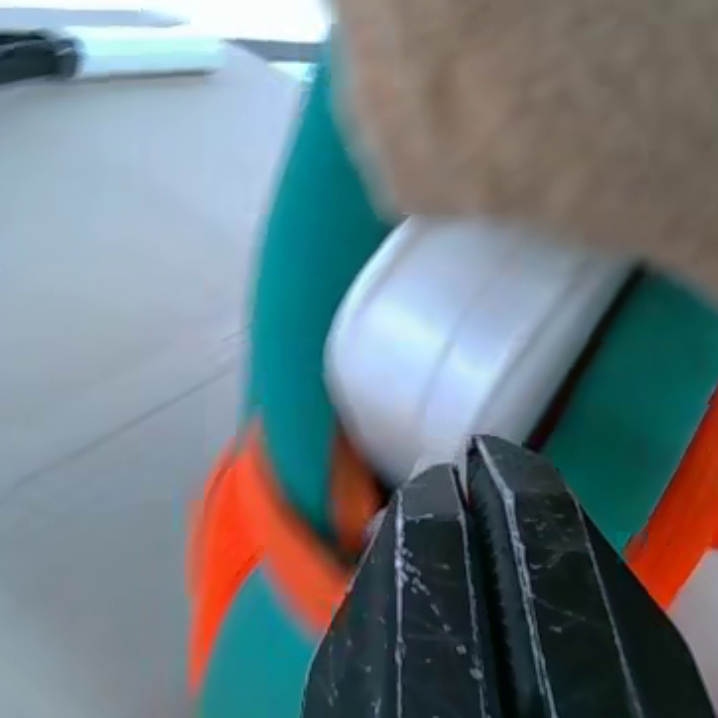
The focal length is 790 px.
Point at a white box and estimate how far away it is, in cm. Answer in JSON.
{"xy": [457, 348], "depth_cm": 10.0}
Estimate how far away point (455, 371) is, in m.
0.101
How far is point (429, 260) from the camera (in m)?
0.101
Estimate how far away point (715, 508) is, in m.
0.123
